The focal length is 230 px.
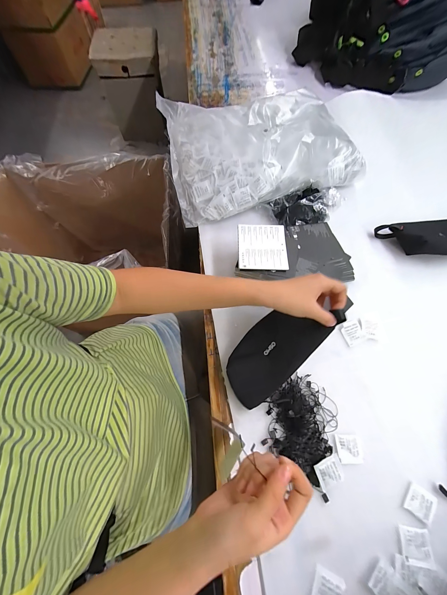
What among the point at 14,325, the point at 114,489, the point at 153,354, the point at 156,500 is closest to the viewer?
the point at 14,325

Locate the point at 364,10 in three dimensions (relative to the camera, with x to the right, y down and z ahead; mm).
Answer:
(462, -939, 742)

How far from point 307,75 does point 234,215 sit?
29.81 inches

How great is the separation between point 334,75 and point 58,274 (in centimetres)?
110.0

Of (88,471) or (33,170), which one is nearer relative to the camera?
(88,471)

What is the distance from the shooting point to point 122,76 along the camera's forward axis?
1.52 meters

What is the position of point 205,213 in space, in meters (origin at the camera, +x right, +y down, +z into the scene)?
(-0.042, -0.191, 0.514)

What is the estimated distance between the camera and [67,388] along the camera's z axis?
23.4 cm

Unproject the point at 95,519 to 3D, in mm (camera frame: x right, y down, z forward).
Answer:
(-145, 252, 257)

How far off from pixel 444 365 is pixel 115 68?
2214 millimetres

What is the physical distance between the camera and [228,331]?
43.7cm

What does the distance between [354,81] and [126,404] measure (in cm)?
119.3

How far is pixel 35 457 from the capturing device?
0.653 feet

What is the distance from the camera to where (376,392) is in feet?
1.31

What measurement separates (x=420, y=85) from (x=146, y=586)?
140.8 cm

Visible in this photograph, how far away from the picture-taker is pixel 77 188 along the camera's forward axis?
83.7cm

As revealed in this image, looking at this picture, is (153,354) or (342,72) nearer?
(153,354)

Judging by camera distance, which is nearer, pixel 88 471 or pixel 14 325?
pixel 14 325

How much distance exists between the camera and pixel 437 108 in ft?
2.67

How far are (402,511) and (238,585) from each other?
0.26m

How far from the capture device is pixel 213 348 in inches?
16.69

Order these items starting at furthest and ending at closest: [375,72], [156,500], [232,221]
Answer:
[375,72] → [232,221] → [156,500]

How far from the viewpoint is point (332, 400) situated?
0.39 meters
